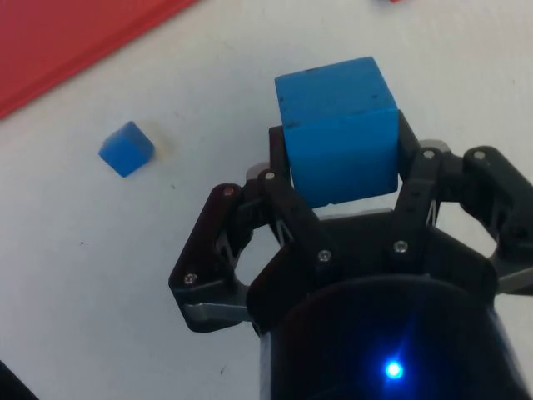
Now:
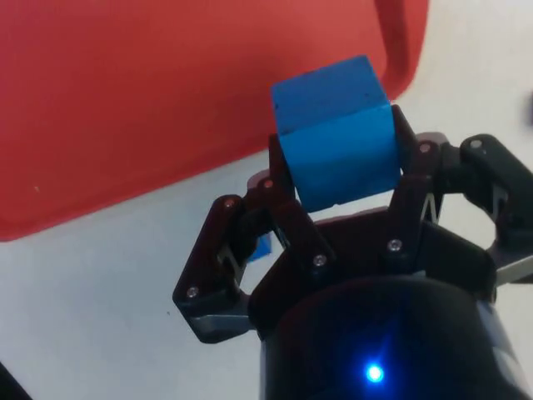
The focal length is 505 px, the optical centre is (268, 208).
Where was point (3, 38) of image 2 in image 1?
out of view
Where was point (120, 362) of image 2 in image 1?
[53, 299]
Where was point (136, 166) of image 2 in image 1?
[9, 84]
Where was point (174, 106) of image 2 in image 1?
[26, 16]
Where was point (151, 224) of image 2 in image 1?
[42, 147]
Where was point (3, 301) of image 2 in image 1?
out of view
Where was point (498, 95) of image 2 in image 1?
out of view
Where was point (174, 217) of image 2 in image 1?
[61, 138]
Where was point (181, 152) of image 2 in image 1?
[45, 64]
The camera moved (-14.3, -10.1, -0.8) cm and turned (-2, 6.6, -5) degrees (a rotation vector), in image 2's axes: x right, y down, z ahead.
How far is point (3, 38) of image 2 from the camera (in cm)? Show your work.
Match in image 1: out of view, so can't triangulate
Depth ≈ 32.2 cm
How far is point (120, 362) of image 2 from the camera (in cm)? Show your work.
Match in image 1: (53, 299)
Lens distortion: small
With the camera's turn undone = (53, 299) rotated by (2, -6.6, 5) degrees = (-25, 263)
Disparity in x = -25 - 120 = -145 px
Pixels from centre = -25 - 268 = -293 px
Depth = (focal length × move right - pixels from centre × move ahead) / disparity = (505 × (-14.3) - (-293) × (-0.8)) / (-145) = (-7221.5 - 234.4) / (-145) = -7455.9 / (-145) = 51.4 cm
